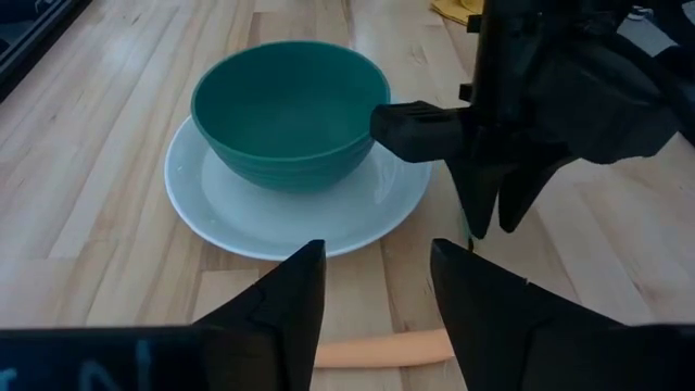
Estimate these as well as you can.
Report the depth value at the point at 613,166.
about 34.0 centimeters
in the picture how much farther away the point at 103,168 is than the point at 169,277
about 6.5 centimeters
If I'm looking through this camera, how far away is the point at 241,87?
about 30.6 centimeters
What is the depth value of the point at 21,246?
about 26.4 centimeters
I want to know how far the point at 469,168 is from the point at 110,73.
about 43.1 centimeters
what's the real distance the point at 103,168 to the point at 169,277
about 14.2 centimeters
How much distance separates the camera from the point at 469,168?
about 22.2 centimeters
What's the camera's distance to the point at 110,73?
about 41.5 centimeters
